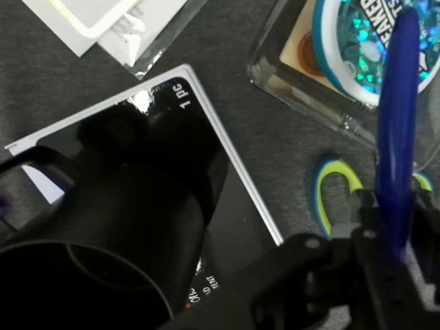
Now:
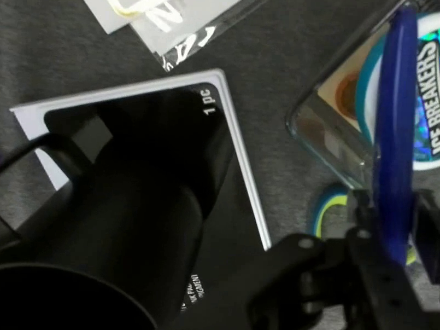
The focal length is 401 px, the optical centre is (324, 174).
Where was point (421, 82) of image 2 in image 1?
[371, 16]
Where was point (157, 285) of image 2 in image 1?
[156, 253]
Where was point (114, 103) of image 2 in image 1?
[97, 119]
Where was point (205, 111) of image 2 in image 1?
[181, 106]
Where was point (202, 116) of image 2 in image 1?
[181, 113]
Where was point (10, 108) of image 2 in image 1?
[5, 146]
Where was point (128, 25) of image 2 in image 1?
[96, 44]
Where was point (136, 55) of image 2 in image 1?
[109, 71]
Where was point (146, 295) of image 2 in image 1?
[146, 259]
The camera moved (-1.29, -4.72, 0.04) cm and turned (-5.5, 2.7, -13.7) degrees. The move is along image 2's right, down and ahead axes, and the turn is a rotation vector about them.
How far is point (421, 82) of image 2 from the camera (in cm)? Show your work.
Match in image 1: (371, 16)
Lens distortion: small
With the camera's turn undone = (371, 16) rotated by (5.5, -2.7, 13.7) degrees = (396, -15)
Parallax in y = -15 - 82 = -97 px
Pixels from centre = -15 - 174 = -189 px
Depth = (focal length * move down - pixels from centre * move ahead) / parallax = (401 * (-4.72) - (-189) * 0.04) / (-97) = (-1892.72 - (-7.56)) / (-97) = -1885.16 / (-97) = 19.4 cm
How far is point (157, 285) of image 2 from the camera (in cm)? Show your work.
Match in image 1: (156, 253)
Lens distortion: small
With the camera's turn undone = (156, 253) rotated by (5.5, -2.7, 13.7) degrees = (126, 171)
Parallax in y = 171 - 285 = -114 px
Pixels from centre = 171 - 174 = -3 px
Depth = (focal length * move down - pixels from centre * move ahead) / parallax = (401 * (-4.72) - (-3) * 0.04) / (-114) = (-1892.72 - (-0.12)) / (-114) = -1892.6 / (-114) = 16.6 cm
